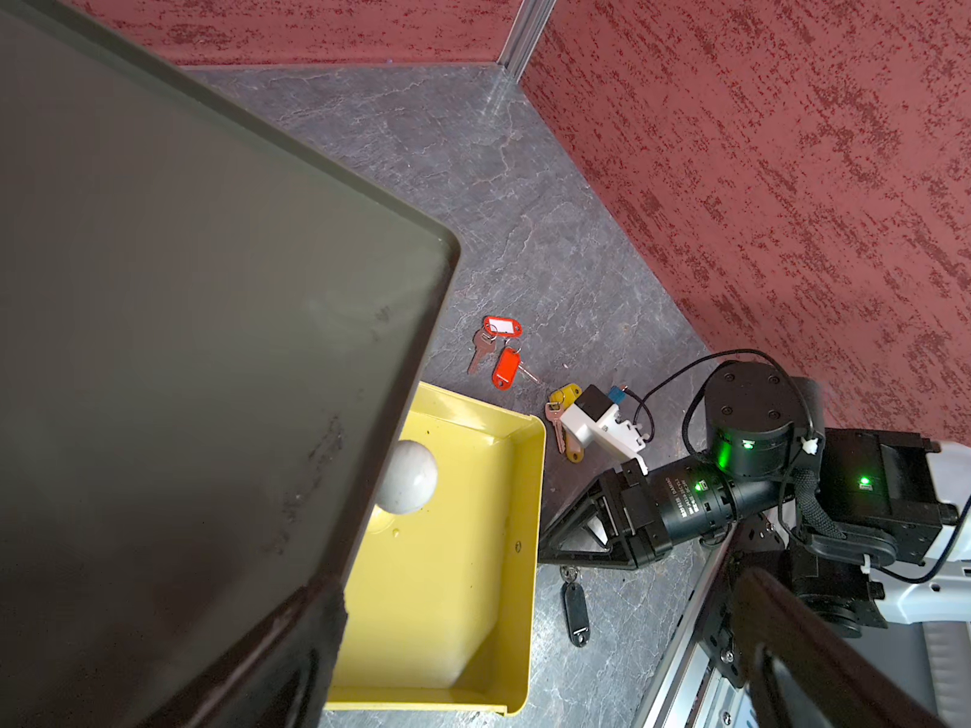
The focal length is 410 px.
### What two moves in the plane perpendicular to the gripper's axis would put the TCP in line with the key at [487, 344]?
5.4 centimetres to the left and 9.8 centimetres down

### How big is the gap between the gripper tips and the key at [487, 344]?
35.9 centimetres

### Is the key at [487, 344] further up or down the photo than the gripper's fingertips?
up

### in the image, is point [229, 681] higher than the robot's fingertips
no

